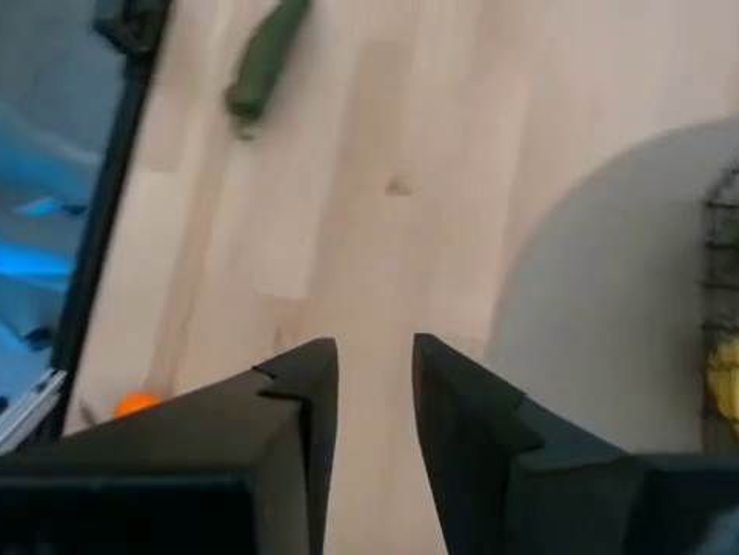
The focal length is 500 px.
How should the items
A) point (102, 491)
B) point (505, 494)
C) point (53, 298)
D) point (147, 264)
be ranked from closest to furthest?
1. point (102, 491)
2. point (505, 494)
3. point (147, 264)
4. point (53, 298)

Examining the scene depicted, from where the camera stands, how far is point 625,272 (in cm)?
37.1

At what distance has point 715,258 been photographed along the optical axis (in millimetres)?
366

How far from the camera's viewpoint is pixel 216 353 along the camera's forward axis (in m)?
0.40

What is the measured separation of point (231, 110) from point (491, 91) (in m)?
0.21

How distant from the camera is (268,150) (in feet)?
1.39

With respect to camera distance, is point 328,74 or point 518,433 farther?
point 328,74

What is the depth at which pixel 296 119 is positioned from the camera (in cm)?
42.6

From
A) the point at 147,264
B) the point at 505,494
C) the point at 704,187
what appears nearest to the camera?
the point at 505,494

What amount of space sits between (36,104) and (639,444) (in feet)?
5.46

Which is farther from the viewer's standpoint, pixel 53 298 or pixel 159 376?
pixel 53 298

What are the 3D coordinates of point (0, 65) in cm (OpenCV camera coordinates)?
(-114.2, -65.9, 142.7)

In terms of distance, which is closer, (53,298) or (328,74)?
(328,74)

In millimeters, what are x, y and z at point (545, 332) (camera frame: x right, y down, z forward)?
(125, 39, 370)

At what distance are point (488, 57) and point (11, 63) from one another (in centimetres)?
162.2

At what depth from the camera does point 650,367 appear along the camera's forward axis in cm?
35.7

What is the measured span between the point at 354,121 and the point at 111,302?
0.860 ft

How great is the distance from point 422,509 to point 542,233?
218mm

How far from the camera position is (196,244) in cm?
41.6

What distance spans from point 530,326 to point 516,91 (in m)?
0.18

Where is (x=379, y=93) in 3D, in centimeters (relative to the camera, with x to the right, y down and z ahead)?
(0.7, -15.4, 42.0)

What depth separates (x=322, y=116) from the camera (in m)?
0.42

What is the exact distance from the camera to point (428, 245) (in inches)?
15.41
